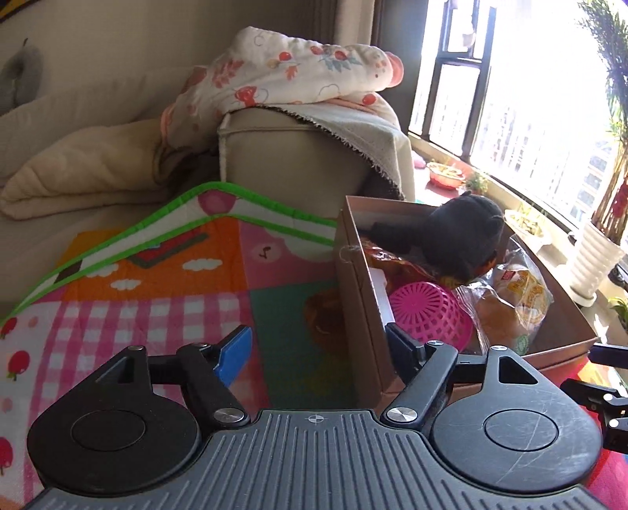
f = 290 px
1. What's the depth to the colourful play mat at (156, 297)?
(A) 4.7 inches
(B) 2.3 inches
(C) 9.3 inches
C
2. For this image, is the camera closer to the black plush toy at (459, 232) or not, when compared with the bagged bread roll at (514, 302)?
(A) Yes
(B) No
B
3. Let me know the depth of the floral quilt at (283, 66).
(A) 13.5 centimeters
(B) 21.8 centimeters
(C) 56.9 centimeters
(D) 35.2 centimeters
D
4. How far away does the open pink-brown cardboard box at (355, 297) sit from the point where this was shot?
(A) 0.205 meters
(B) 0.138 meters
A
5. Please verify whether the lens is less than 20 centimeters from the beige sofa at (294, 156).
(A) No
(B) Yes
A
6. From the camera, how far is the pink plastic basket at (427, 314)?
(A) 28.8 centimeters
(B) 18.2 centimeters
B
